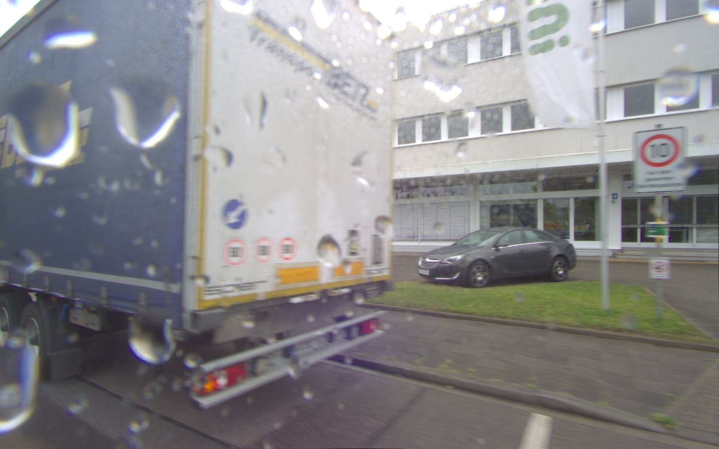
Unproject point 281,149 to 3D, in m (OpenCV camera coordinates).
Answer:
(-0.60, -0.60, 2.78)

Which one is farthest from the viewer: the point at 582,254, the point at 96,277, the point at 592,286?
the point at 582,254

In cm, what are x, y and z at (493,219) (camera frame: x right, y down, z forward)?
(813, -68, 2240)

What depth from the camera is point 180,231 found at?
2264mm

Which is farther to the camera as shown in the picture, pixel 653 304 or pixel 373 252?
pixel 653 304

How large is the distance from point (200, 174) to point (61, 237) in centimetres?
202

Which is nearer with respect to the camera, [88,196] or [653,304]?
[88,196]

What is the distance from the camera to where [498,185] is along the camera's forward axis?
71.0 ft

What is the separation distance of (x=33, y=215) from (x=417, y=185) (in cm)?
1810

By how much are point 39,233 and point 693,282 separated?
1345 centimetres

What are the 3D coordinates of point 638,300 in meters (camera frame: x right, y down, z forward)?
(5.46, 1.30, 7.20)

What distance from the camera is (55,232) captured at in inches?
129

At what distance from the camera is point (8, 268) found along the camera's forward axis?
13.1 ft

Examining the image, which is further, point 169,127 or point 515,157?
point 515,157

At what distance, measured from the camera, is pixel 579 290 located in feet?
27.4

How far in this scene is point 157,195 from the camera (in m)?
2.42

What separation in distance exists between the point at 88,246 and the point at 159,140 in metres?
1.26

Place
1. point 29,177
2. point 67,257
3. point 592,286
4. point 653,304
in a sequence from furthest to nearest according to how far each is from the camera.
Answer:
point 592,286, point 653,304, point 29,177, point 67,257

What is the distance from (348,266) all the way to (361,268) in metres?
0.25

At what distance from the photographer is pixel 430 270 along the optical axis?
9.23m

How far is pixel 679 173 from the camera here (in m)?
5.18

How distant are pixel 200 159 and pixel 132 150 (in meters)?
0.83

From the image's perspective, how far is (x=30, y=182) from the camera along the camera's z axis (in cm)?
370
